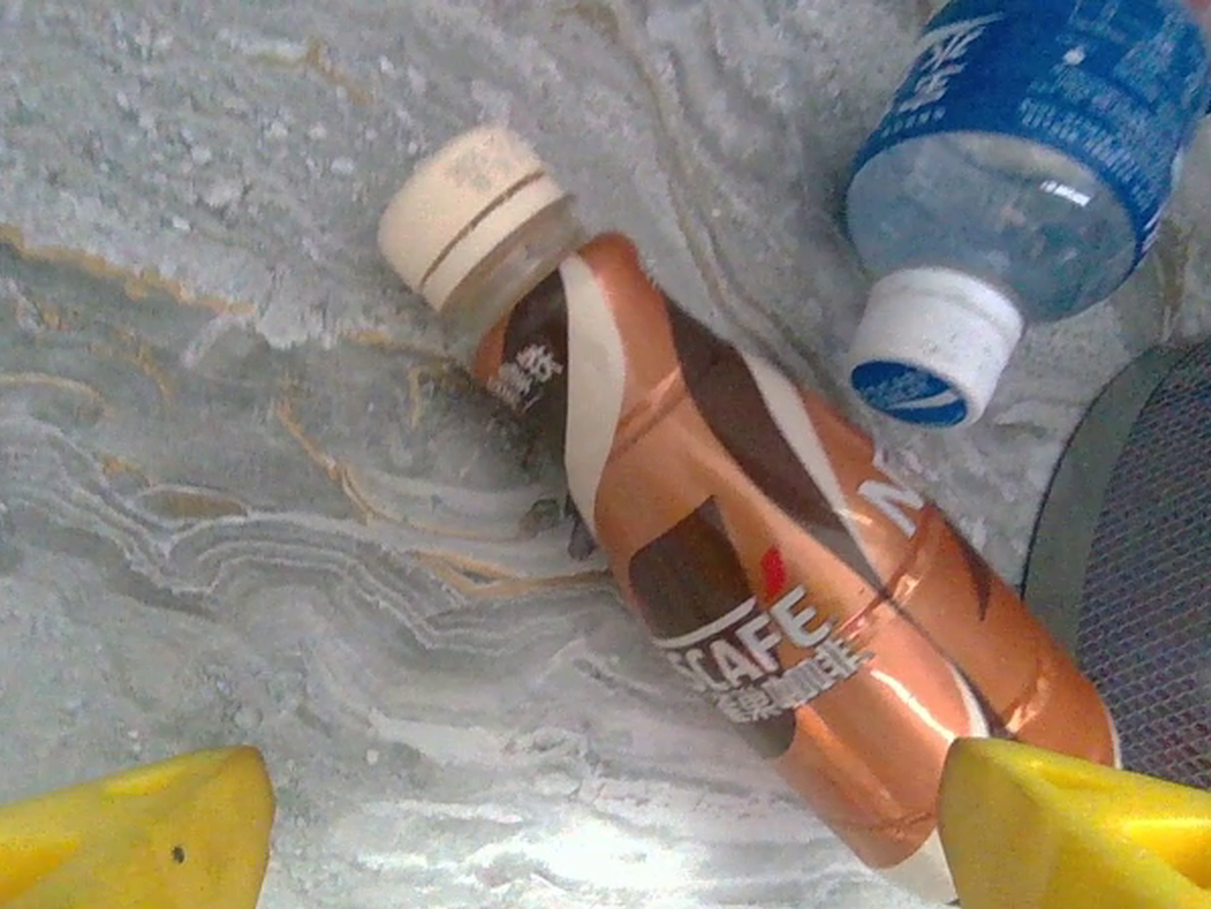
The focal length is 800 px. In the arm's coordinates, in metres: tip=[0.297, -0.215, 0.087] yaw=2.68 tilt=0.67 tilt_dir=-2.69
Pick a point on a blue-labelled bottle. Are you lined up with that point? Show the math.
Blue-labelled bottle: pixel (1015, 177)
Spot straight below the gripper: (445, 686)
Gap right in the image: about 0.097 m
Gap up in the image: about 0.100 m
Image right, in the arm's axes = (cos(yaw), sin(yaw)) = (cos(2.68), sin(2.68)) = (-0.895, 0.445)
Image up, in the arm's axes = (-sin(yaw), cos(yaw)) = (-0.445, -0.895)
Move = gap right * image right + gap up * image up = 0.097 * (-0.895, 0.445) + 0.100 * (-0.445, -0.895) = (-0.131, -0.046) m
New position = tip + move = (0.297, -0.215) + (-0.131, -0.046) = (0.166, -0.261) m
Distance to move = sqrt((-0.131)^2 + (-0.046)^2) = 0.139 m
Lined up (within 0.02 m)? 0.139 >= 0.02, so no
